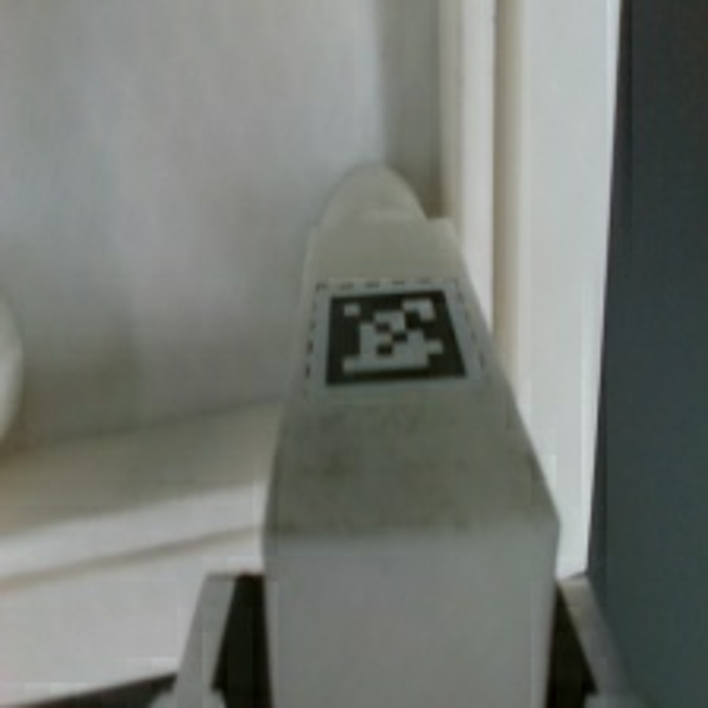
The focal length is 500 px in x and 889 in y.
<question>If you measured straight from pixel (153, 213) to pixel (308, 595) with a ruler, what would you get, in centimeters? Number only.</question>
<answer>9.4</answer>
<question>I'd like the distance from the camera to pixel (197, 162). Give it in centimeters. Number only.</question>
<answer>13.0</answer>
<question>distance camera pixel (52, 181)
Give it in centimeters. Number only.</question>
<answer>12.9</answer>
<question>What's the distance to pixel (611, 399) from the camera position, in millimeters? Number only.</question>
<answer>154</answer>
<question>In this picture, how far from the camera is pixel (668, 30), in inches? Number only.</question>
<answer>5.2</answer>
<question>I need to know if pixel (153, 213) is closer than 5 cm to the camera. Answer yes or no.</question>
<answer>no</answer>
